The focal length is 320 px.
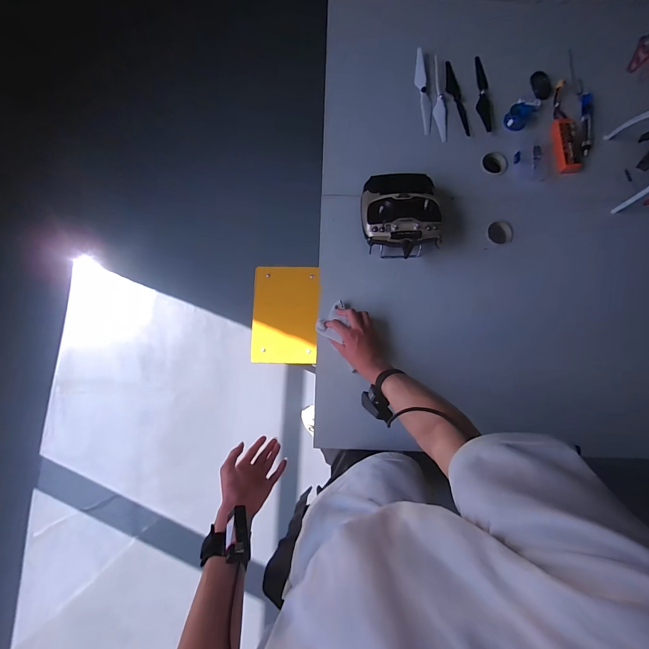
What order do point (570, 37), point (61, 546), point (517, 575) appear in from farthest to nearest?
point (61, 546)
point (570, 37)
point (517, 575)

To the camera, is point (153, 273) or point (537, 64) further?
point (153, 273)

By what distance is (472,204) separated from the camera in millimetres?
764

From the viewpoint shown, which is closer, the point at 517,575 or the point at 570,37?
the point at 517,575

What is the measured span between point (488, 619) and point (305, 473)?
1.290 metres

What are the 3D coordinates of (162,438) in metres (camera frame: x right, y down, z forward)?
(-0.763, 0.538, 1.502)

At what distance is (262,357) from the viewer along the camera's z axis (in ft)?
3.483

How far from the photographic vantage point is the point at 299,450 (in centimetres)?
140.6

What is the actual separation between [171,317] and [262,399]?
578mm

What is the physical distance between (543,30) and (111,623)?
254.3 cm

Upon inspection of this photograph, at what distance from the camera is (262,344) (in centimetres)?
106.5

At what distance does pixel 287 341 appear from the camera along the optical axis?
1073 mm

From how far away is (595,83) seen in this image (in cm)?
79.6

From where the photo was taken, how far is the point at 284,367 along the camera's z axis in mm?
1458

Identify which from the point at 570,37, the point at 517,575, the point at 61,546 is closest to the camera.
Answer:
the point at 517,575

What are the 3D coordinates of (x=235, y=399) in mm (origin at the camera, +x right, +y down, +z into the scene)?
(-419, 351, 1493)

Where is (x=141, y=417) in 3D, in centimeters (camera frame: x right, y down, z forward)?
(-85.6, 43.6, 149.3)

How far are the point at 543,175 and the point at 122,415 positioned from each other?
5.943ft

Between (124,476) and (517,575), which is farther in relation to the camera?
(124,476)

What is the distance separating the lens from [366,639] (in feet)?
0.708

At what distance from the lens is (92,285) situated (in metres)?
1.558

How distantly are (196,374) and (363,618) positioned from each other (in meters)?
1.436

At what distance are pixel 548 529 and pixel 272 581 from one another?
1.425 feet
